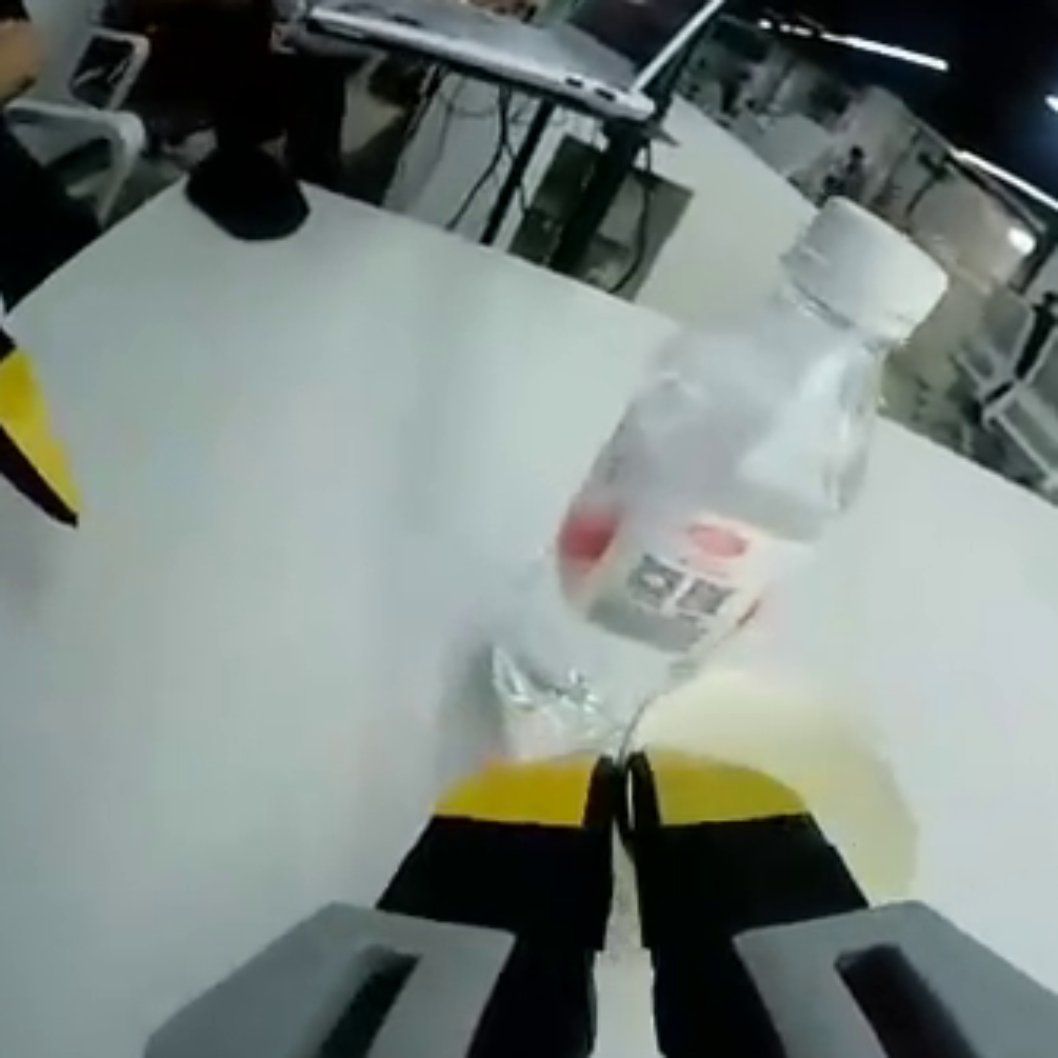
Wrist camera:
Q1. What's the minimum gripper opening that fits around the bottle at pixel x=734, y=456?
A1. 5.4cm.

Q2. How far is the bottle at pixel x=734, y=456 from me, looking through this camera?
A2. 14.1cm.

